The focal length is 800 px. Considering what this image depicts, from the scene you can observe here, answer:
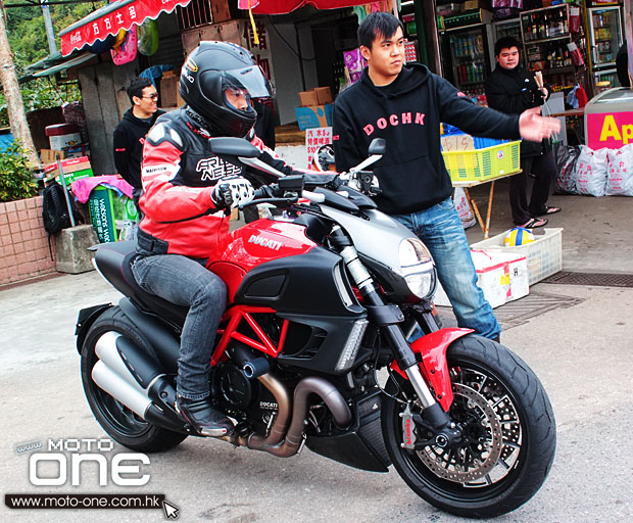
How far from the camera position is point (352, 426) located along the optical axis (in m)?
3.22

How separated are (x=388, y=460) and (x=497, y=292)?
2.97 m

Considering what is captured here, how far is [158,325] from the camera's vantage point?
12.8 feet

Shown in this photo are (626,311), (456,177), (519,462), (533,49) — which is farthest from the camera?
(533,49)

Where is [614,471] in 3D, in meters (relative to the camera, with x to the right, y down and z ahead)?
(1.27, 0.90, 3.41)

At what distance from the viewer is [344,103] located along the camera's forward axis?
413 centimetres

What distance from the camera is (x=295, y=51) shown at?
1276 cm

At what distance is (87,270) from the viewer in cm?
975

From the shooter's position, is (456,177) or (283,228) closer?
(283,228)

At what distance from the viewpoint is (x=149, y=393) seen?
12.5 feet

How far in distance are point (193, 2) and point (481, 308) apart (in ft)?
31.0

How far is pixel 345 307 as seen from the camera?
304 cm

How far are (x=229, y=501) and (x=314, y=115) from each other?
703 cm

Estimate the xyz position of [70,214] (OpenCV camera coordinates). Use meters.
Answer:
(-3.02, -0.58, 9.81)

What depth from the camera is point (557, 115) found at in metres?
10.8

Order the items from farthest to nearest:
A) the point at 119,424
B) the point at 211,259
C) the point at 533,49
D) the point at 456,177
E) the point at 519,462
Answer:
the point at 533,49, the point at 456,177, the point at 119,424, the point at 211,259, the point at 519,462

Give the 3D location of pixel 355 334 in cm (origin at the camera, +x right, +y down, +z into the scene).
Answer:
(15, 28, 304)

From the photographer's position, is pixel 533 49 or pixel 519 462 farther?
pixel 533 49

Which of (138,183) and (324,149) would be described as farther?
(138,183)

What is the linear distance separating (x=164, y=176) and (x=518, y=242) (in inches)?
152

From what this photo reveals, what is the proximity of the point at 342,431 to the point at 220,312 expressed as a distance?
728 mm

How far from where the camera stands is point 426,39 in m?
9.28

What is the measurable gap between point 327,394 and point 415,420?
0.36 meters
